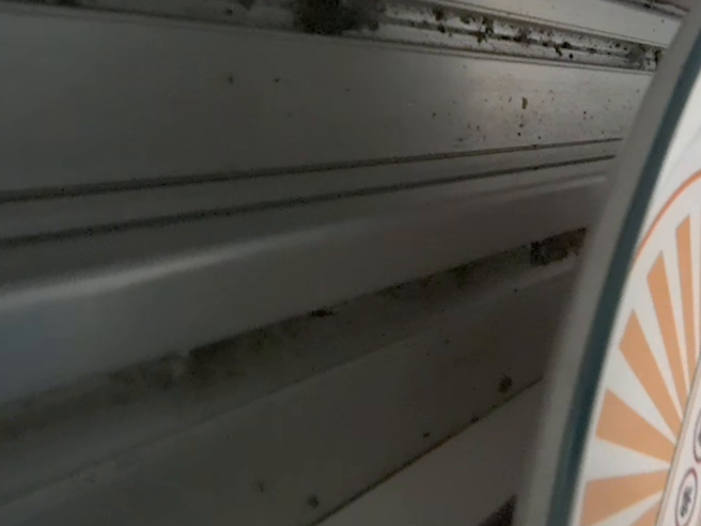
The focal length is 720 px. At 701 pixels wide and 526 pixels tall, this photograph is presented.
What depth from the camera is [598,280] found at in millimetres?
69

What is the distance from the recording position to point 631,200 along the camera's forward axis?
0.231 feet

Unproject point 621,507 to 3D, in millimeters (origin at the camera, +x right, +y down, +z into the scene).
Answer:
(46, 39, 115)

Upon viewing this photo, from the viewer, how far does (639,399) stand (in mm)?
115

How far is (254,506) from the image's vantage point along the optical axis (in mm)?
92

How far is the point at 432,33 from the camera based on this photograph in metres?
0.14

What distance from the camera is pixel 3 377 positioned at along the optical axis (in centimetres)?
6.9

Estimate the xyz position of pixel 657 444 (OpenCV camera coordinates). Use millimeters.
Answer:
(57, 31, 125)

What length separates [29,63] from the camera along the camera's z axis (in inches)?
3.61

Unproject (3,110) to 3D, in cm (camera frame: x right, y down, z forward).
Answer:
(-3.7, -1.6, 9.1)

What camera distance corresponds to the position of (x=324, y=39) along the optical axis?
0.393 feet

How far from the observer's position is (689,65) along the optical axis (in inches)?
3.00

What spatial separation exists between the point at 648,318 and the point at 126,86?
0.272 ft
